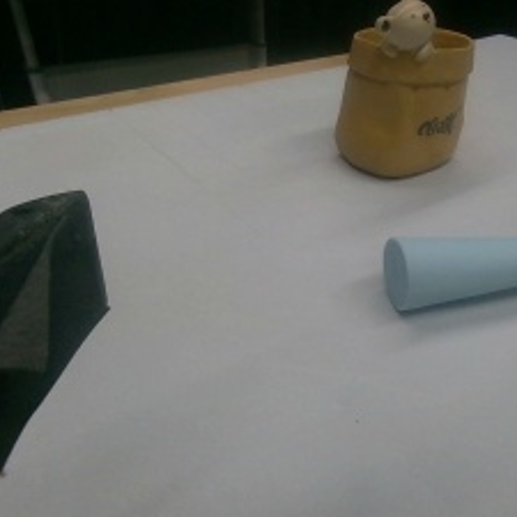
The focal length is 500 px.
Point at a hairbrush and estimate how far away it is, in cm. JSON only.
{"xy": [440, 269], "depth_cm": 20.0}
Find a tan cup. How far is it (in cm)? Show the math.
Position in the image: (403, 109)
Opposite edges: (391, 175), (411, 53)
Span in pixels = √((411 − 391)² + (175 − 53)²) = 124 px
True span ≈ 7.2 cm
Depth = focal length × true span / span in pixels = 500 × 7.2 / 124 = 29.0 cm
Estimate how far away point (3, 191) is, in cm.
28.3
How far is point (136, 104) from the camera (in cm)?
41.7
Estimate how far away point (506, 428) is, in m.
0.17
